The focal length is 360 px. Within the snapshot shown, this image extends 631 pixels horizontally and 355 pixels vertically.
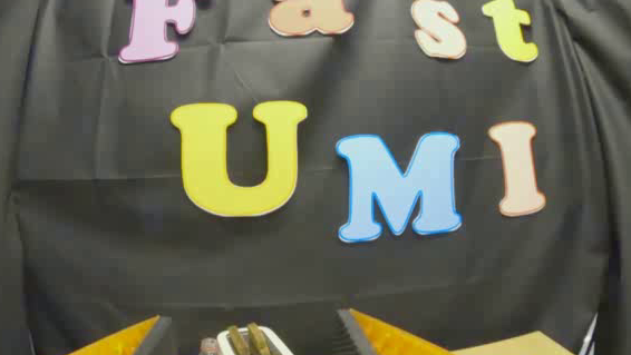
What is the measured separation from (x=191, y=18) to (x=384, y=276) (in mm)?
1089

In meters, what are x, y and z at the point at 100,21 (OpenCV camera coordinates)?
(-0.710, -0.611, 0.940)

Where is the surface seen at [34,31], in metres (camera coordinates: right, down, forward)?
(-1.001, -0.612, 0.888)

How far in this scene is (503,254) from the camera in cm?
104.2

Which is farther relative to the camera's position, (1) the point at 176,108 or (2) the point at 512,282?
(2) the point at 512,282

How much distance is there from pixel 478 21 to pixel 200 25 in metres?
0.98

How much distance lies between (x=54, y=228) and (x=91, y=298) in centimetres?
27.4

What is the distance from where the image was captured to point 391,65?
1.02 meters

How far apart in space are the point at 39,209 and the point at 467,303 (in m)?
1.40

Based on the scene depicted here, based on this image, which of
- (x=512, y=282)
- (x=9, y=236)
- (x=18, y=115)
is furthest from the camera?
(x=512, y=282)

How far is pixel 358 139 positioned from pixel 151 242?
67.3cm

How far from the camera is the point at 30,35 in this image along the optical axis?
2.857ft

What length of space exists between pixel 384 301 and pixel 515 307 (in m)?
0.53

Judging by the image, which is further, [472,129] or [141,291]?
[472,129]

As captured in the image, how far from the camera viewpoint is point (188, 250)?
36.42 inches

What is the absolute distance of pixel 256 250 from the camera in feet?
3.13

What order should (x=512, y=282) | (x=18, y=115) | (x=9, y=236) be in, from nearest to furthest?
(x=9, y=236) < (x=18, y=115) < (x=512, y=282)

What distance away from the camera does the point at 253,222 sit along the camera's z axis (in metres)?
0.96

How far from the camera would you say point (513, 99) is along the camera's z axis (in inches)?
42.56

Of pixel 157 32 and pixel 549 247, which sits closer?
pixel 157 32

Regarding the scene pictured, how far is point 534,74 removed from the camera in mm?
1113

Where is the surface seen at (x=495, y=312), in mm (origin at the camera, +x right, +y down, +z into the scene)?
(641, 521, 1037)

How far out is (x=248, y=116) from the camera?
0.97 m
